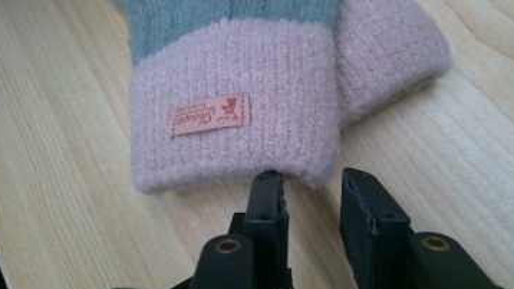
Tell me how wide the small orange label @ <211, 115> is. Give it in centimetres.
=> Probably around 1.1 cm.
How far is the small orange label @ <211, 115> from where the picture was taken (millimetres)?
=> About 111 mm from the camera.
